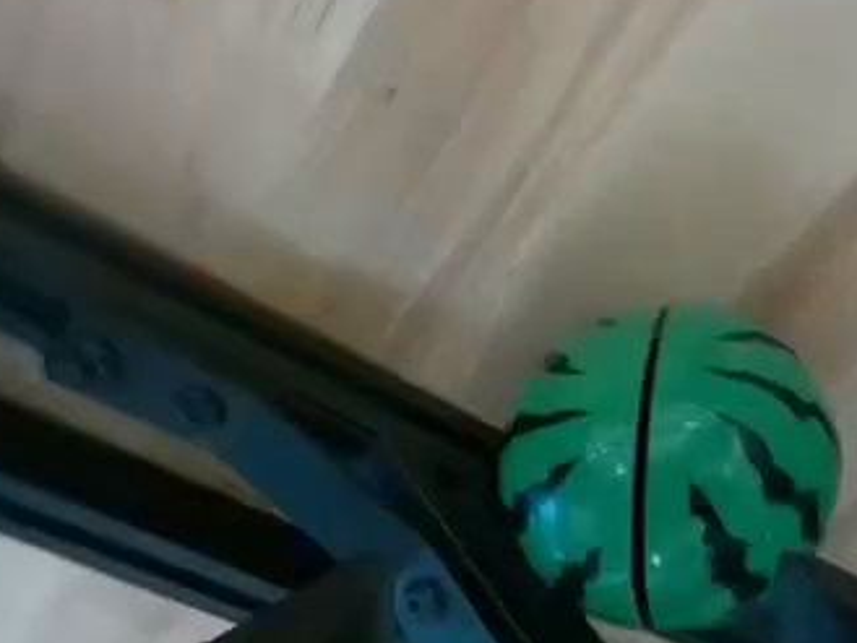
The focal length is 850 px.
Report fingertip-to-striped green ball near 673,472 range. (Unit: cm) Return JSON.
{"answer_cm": 3}
